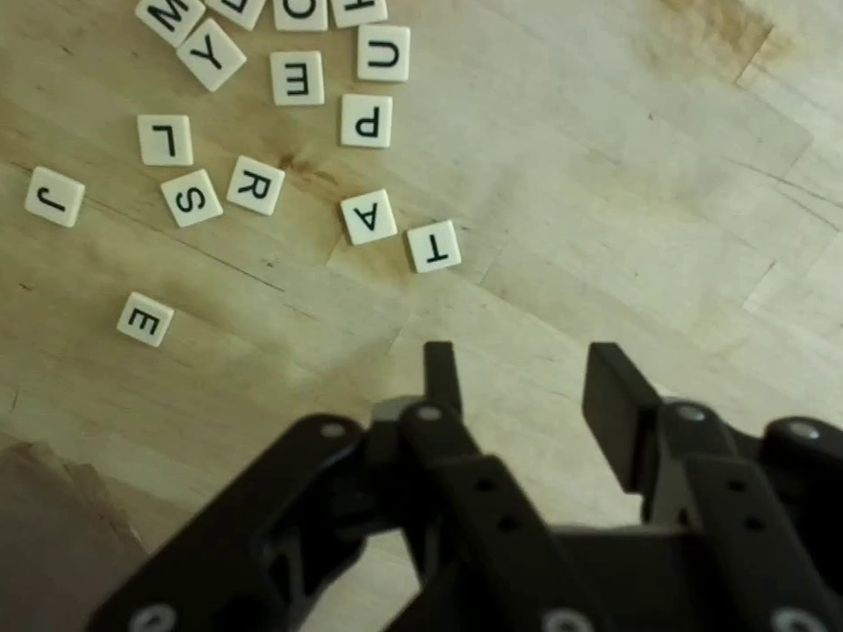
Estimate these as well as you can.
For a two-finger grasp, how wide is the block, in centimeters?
About 1.9 cm.
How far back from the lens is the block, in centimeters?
It's 25.6 cm away.
